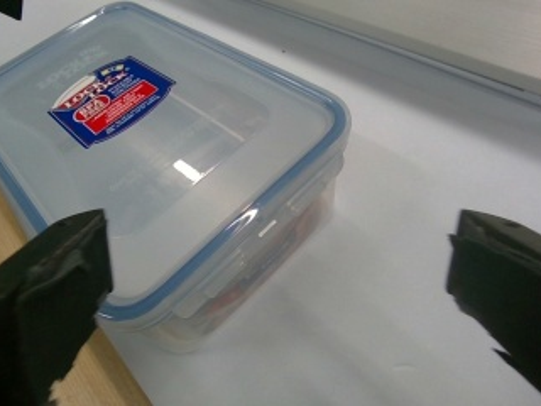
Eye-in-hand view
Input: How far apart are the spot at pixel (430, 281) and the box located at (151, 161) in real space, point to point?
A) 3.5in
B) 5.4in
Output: B
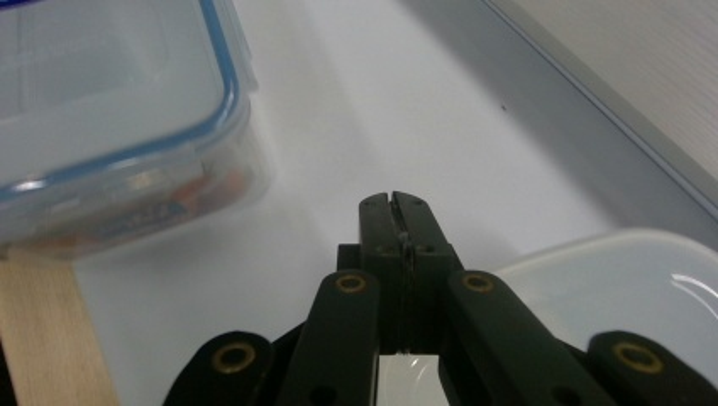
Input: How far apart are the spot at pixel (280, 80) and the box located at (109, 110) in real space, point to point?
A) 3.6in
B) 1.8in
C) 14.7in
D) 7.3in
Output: A
